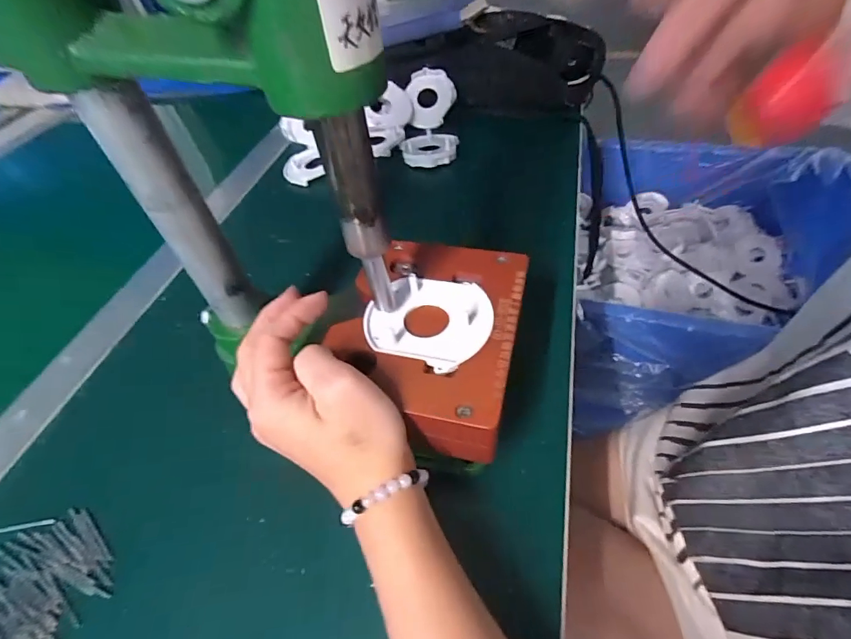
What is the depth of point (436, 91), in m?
0.528
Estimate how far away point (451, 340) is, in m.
0.241
